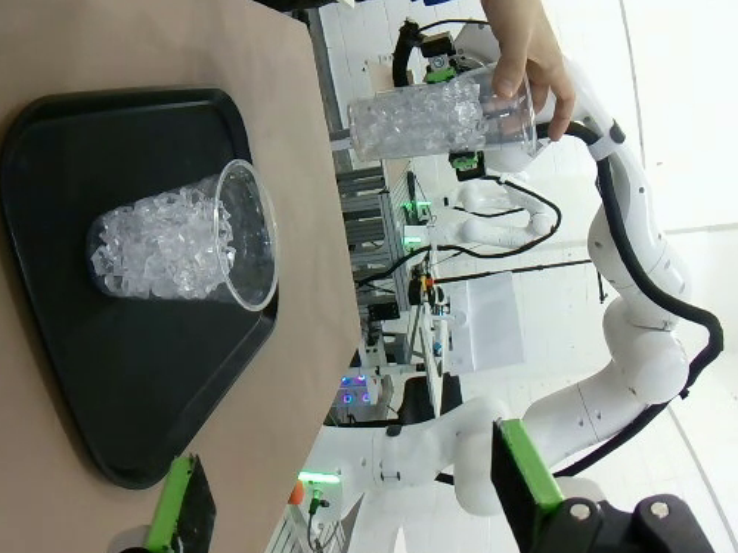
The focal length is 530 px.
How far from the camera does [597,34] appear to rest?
3.467 m

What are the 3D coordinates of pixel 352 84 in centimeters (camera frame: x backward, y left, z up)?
(-412.1, 12.8, 155.1)

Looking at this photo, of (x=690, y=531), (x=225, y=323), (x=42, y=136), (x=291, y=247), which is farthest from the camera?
(x=291, y=247)

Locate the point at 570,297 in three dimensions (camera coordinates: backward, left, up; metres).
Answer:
(-4.179, -1.660, -0.160)

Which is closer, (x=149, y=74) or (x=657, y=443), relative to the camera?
(x=149, y=74)

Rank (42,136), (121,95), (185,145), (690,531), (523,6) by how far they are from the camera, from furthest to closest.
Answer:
(185,145)
(523,6)
(121,95)
(42,136)
(690,531)

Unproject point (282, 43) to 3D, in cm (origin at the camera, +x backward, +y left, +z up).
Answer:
(-72.5, 12.4, 34.3)

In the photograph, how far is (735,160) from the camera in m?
3.393

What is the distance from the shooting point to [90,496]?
0.945 feet

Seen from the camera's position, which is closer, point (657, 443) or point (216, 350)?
point (216, 350)

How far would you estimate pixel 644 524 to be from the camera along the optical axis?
0.311 feet

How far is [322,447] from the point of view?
2.997 ft

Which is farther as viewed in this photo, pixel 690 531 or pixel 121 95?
pixel 121 95

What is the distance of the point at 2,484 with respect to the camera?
221 millimetres

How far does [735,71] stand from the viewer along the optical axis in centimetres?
317.6

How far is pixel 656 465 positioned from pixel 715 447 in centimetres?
44.9

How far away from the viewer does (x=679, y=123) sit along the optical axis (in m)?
3.470

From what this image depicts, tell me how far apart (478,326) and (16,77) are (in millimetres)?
2532

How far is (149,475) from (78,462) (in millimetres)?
64

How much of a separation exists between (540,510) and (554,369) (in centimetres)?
462.0

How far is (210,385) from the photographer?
1.481 ft

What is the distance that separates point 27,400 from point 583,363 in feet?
15.075

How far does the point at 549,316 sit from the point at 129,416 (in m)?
4.291
